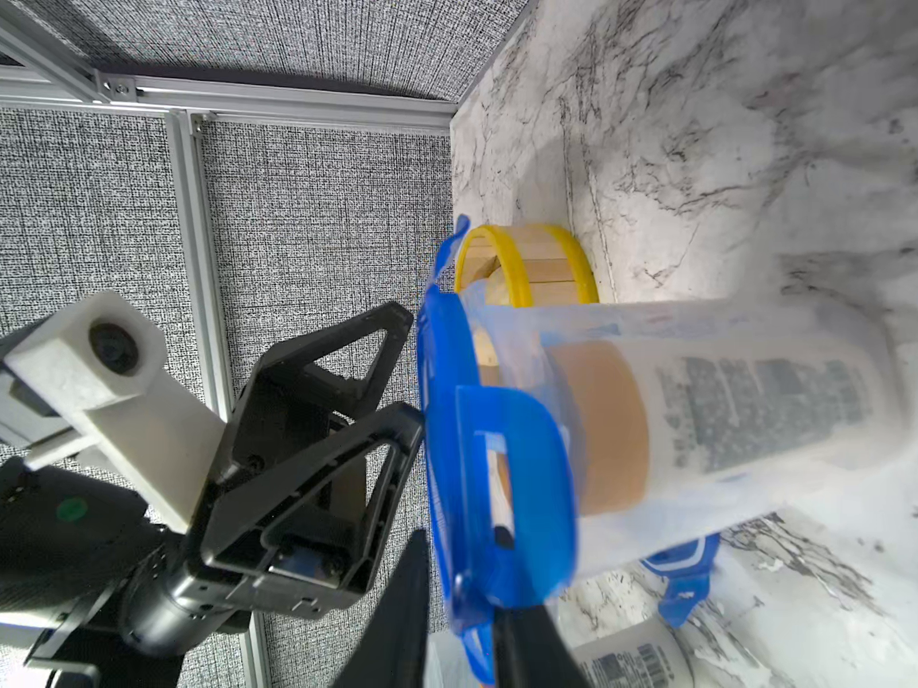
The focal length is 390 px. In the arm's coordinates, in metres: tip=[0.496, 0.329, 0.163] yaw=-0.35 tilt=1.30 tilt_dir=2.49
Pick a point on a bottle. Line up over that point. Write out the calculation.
Bottle: at (760, 417)
Spot straight below the gripper: (806, 482)
Error right in the image ≈ 0.007 m (measured in the arm's xy plane; from this camera angle, the point appears left of the landing spot)
Error up in the image ≈ 0.027 m
Image right, in the arm's axes = (cos(yaw), sin(yaw)) = (cos(-0.35), sin(-0.35)) = (0.939, -0.343)
Image up, in the arm's axes = (-sin(yaw), cos(yaw)) = (0.343, 0.939)
Move = error right · image right + error up · image up = 0.007 · (0.939, -0.343) + 0.027 · (0.343, 0.939) = (0.016, 0.023) m
Target = tip + move = (0.496, 0.329) + (0.016, 0.023) = (0.512, 0.352) m
Distance to move = √(0.016² + 0.023²) = 0.028 m
Lined up to begin with (within 0.02 m)? 0.028 ≥ 0.02, so no
